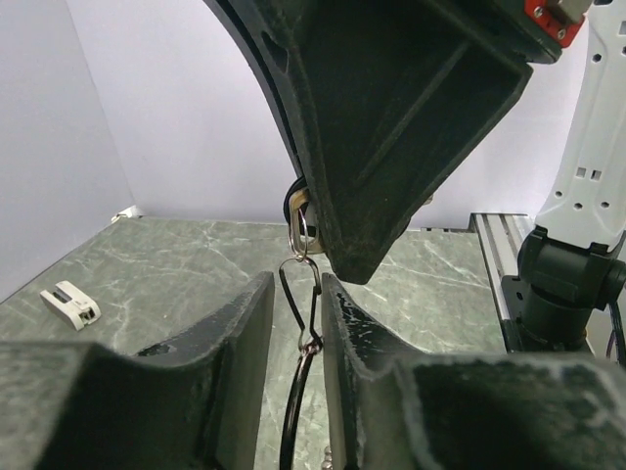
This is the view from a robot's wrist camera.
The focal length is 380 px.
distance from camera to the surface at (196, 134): 734 millimetres.
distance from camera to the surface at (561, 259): 348 millimetres.
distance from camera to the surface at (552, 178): 627 millimetres.
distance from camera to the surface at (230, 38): 627 millimetres.
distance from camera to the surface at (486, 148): 624 millimetres.
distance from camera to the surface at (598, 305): 359 millimetres.
